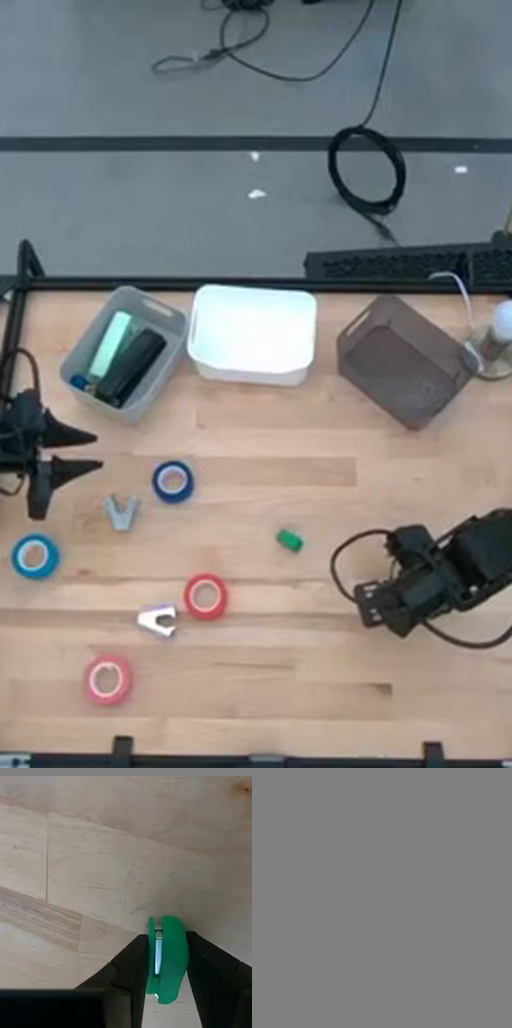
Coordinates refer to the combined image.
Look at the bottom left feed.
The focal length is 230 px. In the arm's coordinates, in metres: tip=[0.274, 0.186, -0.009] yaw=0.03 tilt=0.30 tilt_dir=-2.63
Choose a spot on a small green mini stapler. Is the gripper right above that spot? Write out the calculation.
Small green mini stapler: at (165, 959)
Where the gripper would land: (165, 942)
Offset right in the picture ~ 0.003 m
Offset up in the picture ~ 0.006 m, after correcting for the viewing angle (in raw pixels, the point is below the landing spot)
Picture right, in the arm's axes = (cos(yaw), sin(yaw)) = (cos(0.03), sin(0.03)) = (1.000, 0.030)
Picture up, in the arm's axes = (-sin(yaw), cos(yaw)) = (-0.030, 1.000)
Move = offset right * picture right + offset up * picture up = 0.003 * (1.000, 0.030) + 0.006 * (-0.030, 1.000) = (0.003, 0.006) m
New position = tip + move = (0.274, 0.186) + (0.003, 0.006) = (0.277, 0.192) m
Length of the move = sqrt(0.003**2 + 0.006**2) = 0.007 m
Lined up (within 0.02 m)? 0.007 < 0.02, so yes
